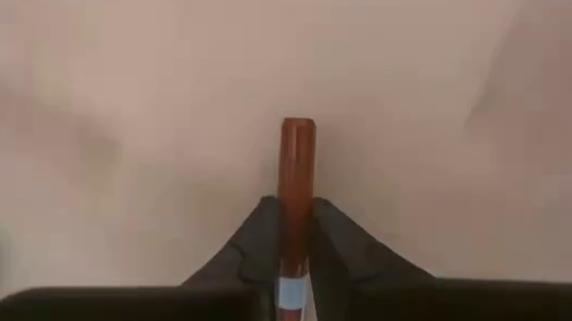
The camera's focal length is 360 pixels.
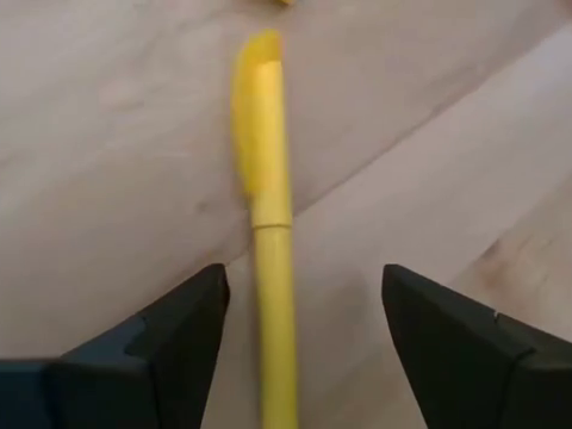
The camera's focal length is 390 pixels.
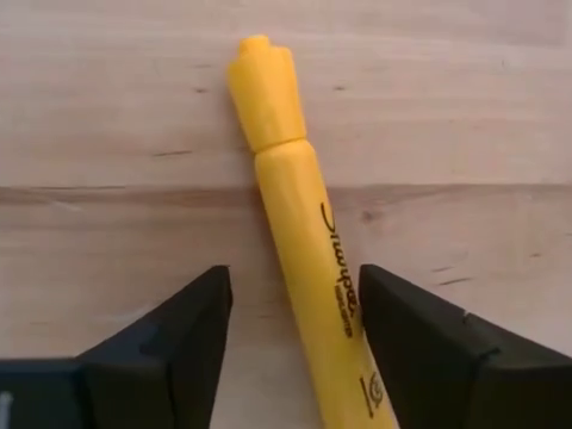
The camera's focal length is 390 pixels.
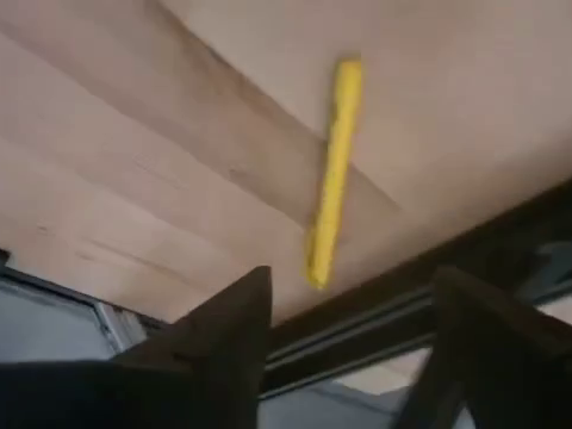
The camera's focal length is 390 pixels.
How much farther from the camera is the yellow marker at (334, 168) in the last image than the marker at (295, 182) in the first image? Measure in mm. 60 mm
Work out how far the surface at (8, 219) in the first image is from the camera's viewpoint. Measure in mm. about 133 mm
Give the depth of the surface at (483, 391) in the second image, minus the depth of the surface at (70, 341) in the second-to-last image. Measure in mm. -33 mm
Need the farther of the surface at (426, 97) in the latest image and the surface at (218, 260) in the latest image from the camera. the surface at (218, 260) in the latest image
